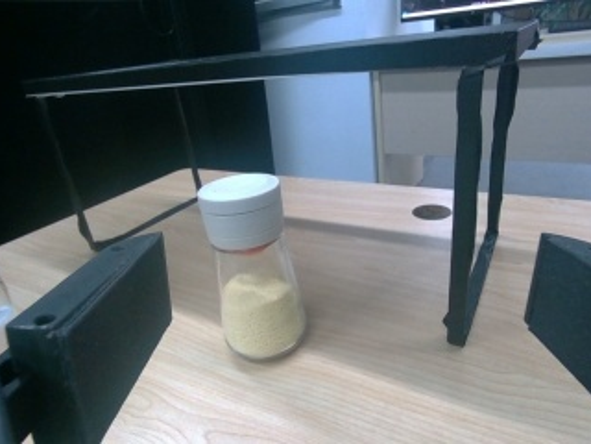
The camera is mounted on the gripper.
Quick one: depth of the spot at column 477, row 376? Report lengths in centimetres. 32.8 centimetres
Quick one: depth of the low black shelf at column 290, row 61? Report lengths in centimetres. 34.5 centimetres
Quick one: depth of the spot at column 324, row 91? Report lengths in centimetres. 197.7 centimetres
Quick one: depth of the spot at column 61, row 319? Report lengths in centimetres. 6.2 centimetres
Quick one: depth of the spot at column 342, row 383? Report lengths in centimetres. 34.1 centimetres
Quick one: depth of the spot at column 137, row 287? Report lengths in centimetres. 8.2 centimetres
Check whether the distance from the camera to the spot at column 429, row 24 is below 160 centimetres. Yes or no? no
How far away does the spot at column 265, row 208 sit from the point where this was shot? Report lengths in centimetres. 33.0 centimetres
